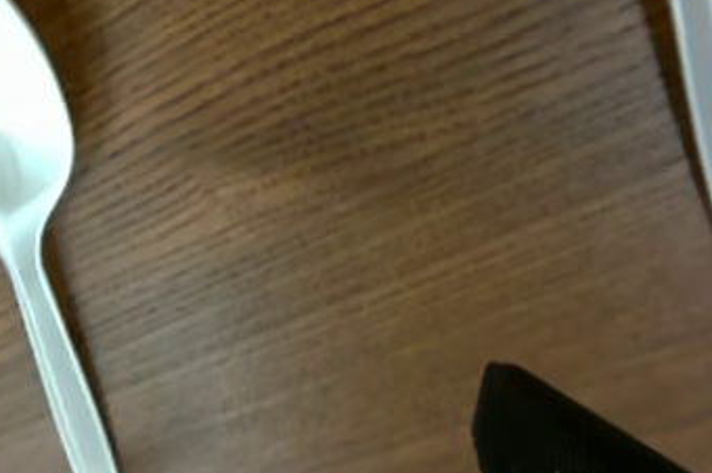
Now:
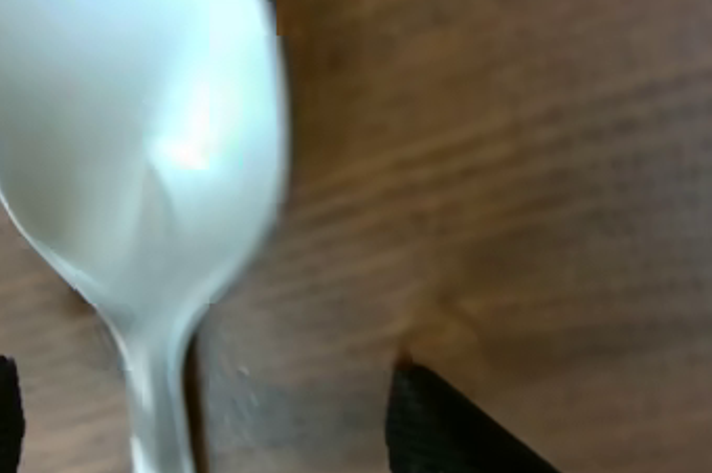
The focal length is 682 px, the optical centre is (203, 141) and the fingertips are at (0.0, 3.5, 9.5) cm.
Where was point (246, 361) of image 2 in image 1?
[93, 255]
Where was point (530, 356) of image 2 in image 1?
[272, 219]
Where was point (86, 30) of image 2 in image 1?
out of view
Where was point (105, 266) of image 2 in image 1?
out of view
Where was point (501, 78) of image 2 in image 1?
[205, 45]
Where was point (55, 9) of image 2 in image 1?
out of view
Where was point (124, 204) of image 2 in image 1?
out of view
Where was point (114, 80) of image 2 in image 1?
out of view
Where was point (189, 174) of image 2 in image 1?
[19, 133]
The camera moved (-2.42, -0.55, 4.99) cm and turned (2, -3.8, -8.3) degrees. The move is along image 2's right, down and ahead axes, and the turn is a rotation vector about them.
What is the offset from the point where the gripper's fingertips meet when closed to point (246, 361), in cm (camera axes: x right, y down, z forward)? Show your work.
In image 1: (93, 255)
Lens distortion: small
Corrected for the turn = (93, 255) rotated by (-2, 3.8, 8.3) degrees = (121, 265)
Parallax in x = 121 − 246 = -125 px
Pixels from centre = 121 − 203 = -82 px
Depth = (focal length × move right − pixels from centre × move ahead) ÷ parallax = (682 × (-2.42) − (-82) × 4.99) ÷ (-125) = (-1650.44 − (-409.18)) ÷ (-125) = -1241.26 ÷ (-125) = 9.9 cm
Right of the camera = (x − centre x) × depth ÷ focal length = (246 − 203) × 9.9 ÷ 682 = 0.6 cm
Down from the camera = (y − centre y) × depth ÷ focal length = (361 − 141) × 9.9 ÷ 682 = 3.2 cm
From the fingertips = (right, down, depth) − fingertips = (0.6, 3.2, 9.9) − (0.0, 3.5, 9.5) = (0.6, -0.3, 0.4) cm
Between the fingers? maybe
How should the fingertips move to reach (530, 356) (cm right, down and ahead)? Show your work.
In image 1: (272, 219)
Lens distortion: small
Corrected for the turn = (272, 219) rotated by (-2, 3.8, 8.3) degrees = (304, 256)
Parallax in x = 304 − 530 = -226 px
Pixels from centre = 304 − 203 = 101 px
Depth = (focal length × move right − pixels from centre × move ahead) ÷ parallax = (682 × (-2.42) − 101 × 4.99) ÷ (-226) = (-1650.44 − 503.99) ÷ (-226) = -2154.43 ÷ (-226) = 9.5 cm
Right of the camera = (x − centre x) × depth ÷ focal length = (530 − 203) × 9.5 ÷ 682 = 4.6 cm
Down from the camera = (y − centre y) × depth ÷ focal length = (356 − 141) × 9.5 ÷ 682 = 3.0 cm
From the fingertips = (right, down, depth) − fingertips = (4.6, 3.0, 9.5) − (0.0, 3.5, 9.5) = (4.6, -0.5, 0.0) cm
Between the fingers? maybe
